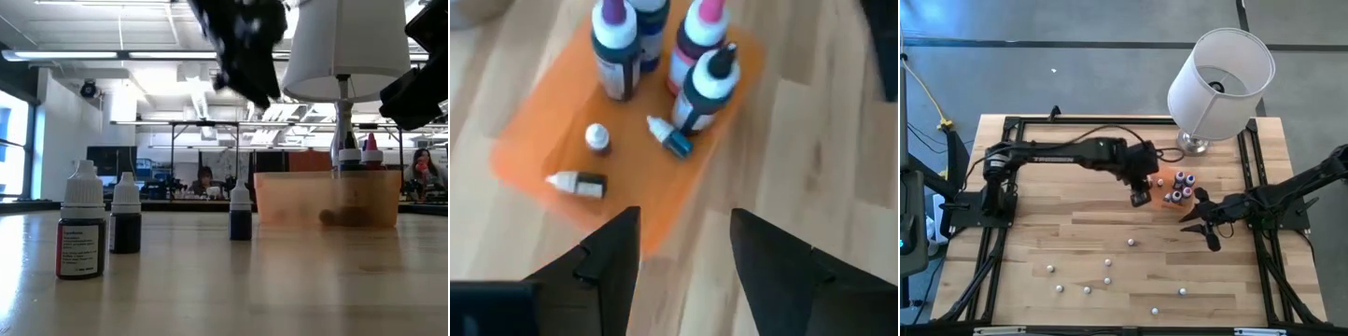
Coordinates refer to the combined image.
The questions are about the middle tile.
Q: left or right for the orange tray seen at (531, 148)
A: Left, that's it.
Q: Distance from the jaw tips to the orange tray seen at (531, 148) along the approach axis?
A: 16.7 cm from the fingertips.
